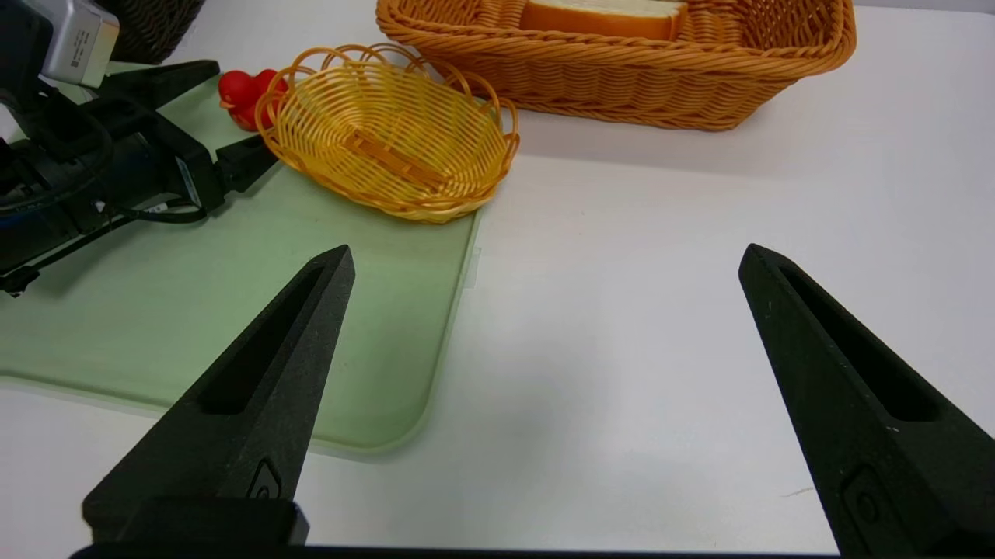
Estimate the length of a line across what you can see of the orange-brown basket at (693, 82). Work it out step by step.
Physical size ≈ 23.5 cm
Edges: (453, 65), (839, 65)
Size in the image = 839 - 453 = 386 px
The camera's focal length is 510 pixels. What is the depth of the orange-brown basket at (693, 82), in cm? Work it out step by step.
Distance from the camera = focal length · physical size / size in the image = 510 · 23.5 / 386 = 31.0 cm
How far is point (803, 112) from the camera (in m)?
0.383
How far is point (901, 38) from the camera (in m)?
0.416
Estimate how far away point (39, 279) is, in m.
0.345
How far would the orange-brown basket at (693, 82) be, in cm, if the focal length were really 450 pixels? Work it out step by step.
Distance from the camera = focal length · physical size / size in the image = 450 · 23.5 / 386 = 27.4 cm
